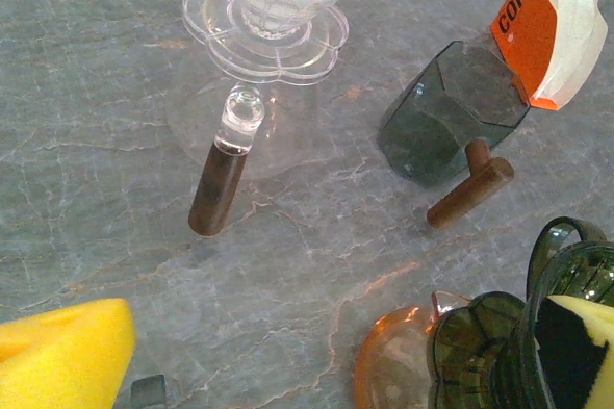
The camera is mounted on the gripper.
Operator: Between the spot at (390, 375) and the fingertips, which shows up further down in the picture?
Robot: the spot at (390, 375)
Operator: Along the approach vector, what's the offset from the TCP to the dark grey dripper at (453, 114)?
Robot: approx. 0.214 m
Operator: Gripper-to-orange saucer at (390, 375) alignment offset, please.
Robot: right: 0.039 m and down: 0.172 m
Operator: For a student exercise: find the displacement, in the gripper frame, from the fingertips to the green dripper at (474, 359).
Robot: right: 0.068 m, down: 0.097 m and forward: 0.068 m
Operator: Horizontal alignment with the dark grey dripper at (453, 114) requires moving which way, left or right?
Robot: right
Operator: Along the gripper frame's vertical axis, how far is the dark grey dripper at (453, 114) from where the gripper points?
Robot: down: 0.022 m
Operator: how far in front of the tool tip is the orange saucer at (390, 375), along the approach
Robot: approx. 0.117 m
